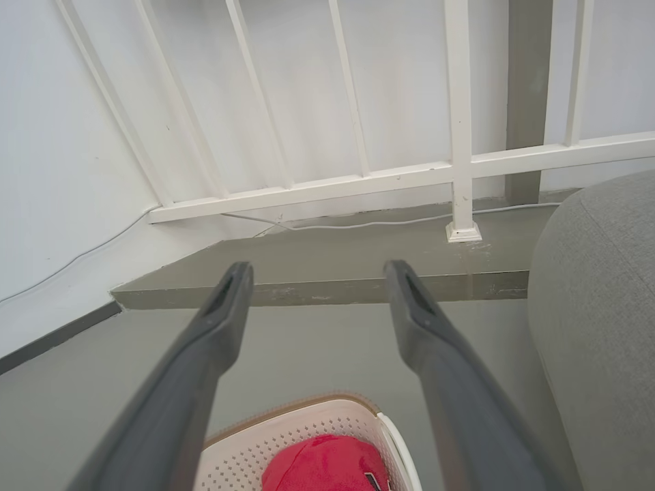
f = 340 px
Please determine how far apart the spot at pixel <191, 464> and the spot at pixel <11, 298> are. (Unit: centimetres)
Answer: ~112.0 cm.
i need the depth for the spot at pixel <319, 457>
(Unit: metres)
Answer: ~0.427 m.
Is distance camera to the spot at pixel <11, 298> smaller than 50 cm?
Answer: No.
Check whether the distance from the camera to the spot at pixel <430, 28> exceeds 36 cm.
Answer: Yes.
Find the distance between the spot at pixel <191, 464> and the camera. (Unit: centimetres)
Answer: ~6.4 cm.
